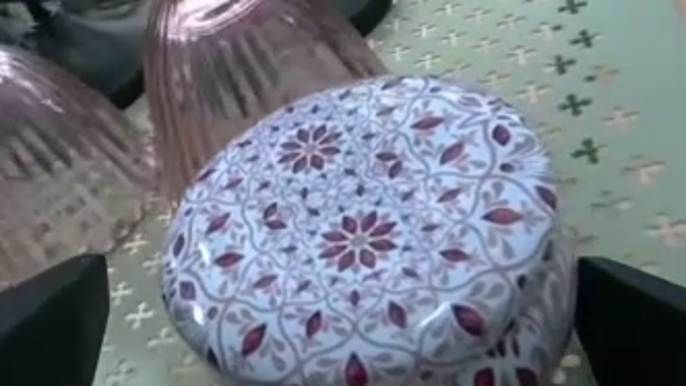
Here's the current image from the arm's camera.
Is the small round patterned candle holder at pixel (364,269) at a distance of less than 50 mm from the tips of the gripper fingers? yes
